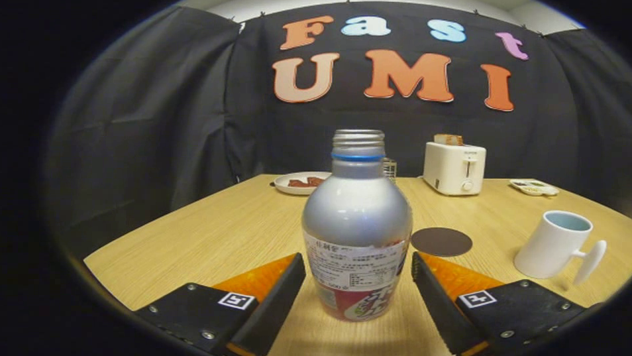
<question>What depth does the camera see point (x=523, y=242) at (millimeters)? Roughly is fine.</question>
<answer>210</answer>
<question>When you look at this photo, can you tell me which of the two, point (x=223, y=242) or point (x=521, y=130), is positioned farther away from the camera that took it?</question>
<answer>point (x=521, y=130)</answer>
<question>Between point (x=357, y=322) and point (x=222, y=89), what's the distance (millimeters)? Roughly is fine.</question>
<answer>1116</answer>
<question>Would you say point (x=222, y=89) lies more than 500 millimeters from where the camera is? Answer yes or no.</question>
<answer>yes</answer>
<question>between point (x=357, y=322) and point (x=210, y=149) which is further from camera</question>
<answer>point (x=210, y=149)</answer>
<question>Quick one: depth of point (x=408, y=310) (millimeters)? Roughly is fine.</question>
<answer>154</answer>
